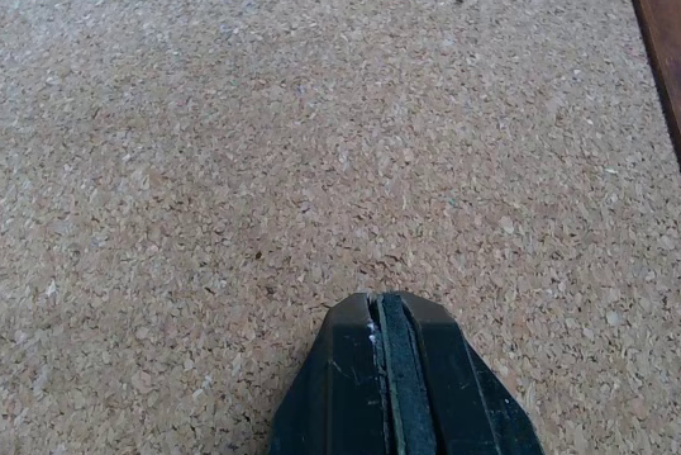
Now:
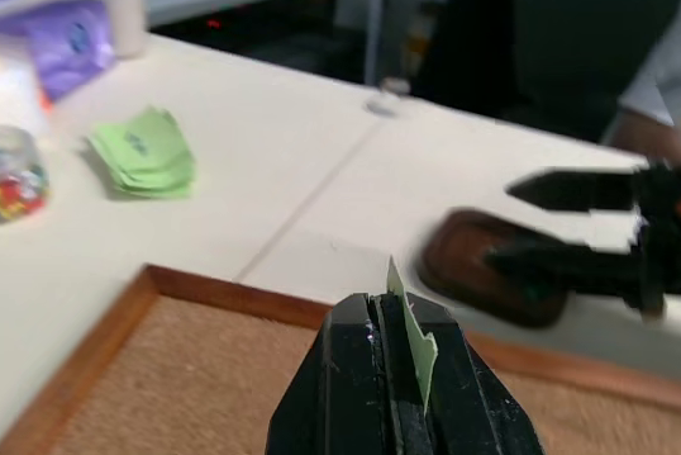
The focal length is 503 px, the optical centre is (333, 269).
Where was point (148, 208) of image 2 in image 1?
out of view
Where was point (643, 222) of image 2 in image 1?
out of view
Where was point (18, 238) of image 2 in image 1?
out of view
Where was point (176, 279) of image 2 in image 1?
out of view
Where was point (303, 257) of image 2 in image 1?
out of view
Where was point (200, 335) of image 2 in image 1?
out of view
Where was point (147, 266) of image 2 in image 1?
out of view
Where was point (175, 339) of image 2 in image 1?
out of view
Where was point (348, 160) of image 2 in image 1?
out of view
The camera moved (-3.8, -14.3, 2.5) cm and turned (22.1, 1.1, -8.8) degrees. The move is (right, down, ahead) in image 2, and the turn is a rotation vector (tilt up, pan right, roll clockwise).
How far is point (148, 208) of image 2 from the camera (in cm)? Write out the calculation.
Same point in image 1: out of view, so can't triangulate
Depth ≈ 34.3 cm
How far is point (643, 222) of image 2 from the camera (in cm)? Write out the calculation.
Same point in image 1: out of view, so can't triangulate
Depth ≈ 25.0 cm
